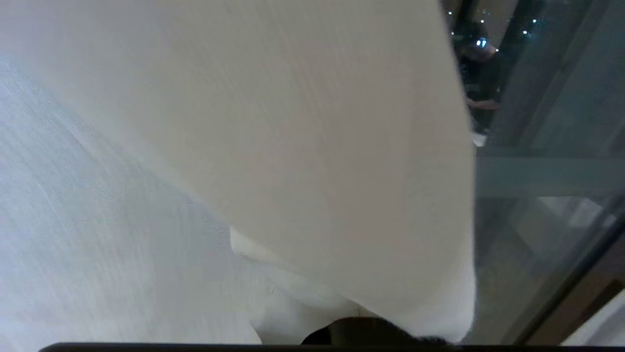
the spot at pixel (529, 331) camera range = 83.9 centimeters
the spot at pixel (589, 274) ↔ the spot at pixel (535, 333) distance = 26.1 centimeters
nearer the camera, the spot at pixel (535, 333) or the spot at pixel (589, 274) = The spot at pixel (589, 274)
